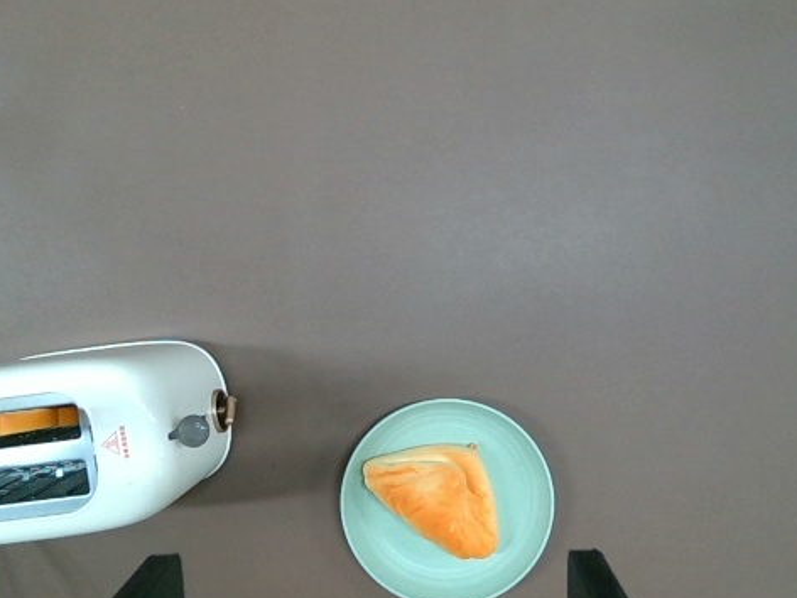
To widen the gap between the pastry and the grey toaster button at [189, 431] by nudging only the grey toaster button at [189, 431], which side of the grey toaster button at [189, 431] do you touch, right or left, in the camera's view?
Right
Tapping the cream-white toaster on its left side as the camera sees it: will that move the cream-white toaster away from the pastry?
No
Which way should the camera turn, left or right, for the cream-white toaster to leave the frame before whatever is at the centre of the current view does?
Right
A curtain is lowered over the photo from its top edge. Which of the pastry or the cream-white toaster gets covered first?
The cream-white toaster
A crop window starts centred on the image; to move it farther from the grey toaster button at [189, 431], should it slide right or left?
Right
